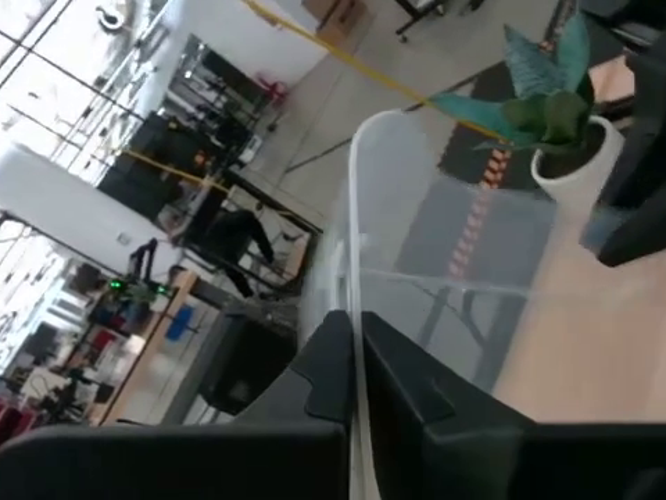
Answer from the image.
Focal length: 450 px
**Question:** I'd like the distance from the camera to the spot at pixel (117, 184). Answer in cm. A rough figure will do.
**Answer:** Roughly 294 cm.

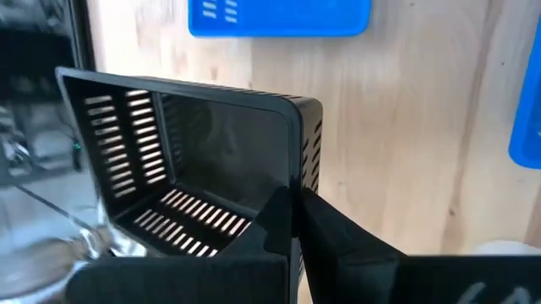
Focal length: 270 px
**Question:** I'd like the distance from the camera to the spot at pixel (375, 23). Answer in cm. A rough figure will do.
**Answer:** Roughly 21 cm.

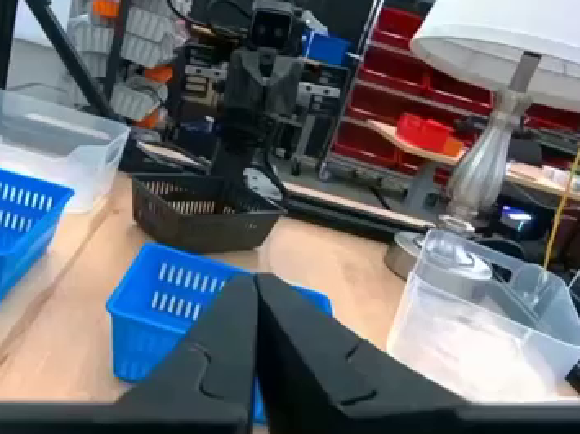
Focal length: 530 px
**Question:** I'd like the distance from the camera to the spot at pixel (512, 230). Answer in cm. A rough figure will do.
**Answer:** Roughly 371 cm.

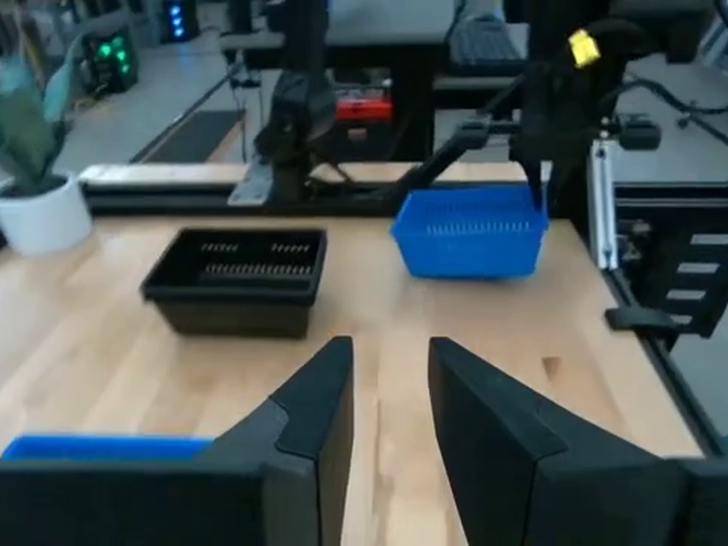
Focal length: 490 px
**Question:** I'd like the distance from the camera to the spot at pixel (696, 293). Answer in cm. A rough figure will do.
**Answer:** Roughly 68 cm.

